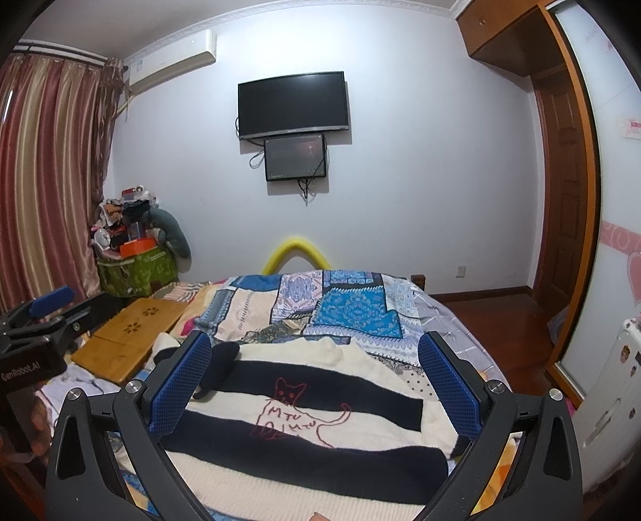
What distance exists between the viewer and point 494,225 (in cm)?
156.9

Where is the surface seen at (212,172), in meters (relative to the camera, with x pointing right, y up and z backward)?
(-0.731, 0.682, -1.603)

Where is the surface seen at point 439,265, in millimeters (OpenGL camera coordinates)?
(960, 1, -1707)

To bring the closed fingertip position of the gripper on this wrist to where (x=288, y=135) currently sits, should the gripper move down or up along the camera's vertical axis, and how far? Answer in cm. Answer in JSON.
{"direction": "up", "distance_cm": 88.4}

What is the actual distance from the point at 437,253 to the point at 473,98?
1.29m

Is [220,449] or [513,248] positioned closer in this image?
[220,449]

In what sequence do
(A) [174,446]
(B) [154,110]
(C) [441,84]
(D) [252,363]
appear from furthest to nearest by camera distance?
(B) [154,110], (C) [441,84], (D) [252,363], (A) [174,446]

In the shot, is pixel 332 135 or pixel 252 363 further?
pixel 332 135

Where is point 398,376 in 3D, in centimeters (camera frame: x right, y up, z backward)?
(17.5, -22.7, -45.1)

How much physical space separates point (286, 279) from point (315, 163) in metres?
0.87

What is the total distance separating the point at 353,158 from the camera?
1.52 metres

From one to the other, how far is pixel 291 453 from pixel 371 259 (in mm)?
1582

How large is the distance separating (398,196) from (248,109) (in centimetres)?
118.3

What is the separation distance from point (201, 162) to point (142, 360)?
1.47m

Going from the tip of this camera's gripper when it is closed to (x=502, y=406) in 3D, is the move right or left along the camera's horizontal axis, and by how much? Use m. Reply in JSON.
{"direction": "right", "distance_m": 0.060}

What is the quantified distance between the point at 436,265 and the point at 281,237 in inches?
46.07

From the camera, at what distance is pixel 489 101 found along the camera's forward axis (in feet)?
4.10

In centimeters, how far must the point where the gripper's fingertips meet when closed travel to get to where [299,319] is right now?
62.0

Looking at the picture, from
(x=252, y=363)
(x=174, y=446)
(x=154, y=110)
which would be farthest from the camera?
(x=154, y=110)

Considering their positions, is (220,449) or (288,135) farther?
(288,135)

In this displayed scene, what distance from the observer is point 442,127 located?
1.38 metres

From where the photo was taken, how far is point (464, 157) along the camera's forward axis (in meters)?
1.43

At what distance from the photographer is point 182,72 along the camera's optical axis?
4.397 feet

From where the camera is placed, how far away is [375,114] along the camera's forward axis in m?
1.40

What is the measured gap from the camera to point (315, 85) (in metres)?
1.30

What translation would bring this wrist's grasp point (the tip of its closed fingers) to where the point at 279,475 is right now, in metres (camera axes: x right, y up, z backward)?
(-0.039, -0.201, -0.075)

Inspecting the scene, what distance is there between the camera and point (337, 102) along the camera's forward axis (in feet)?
4.40
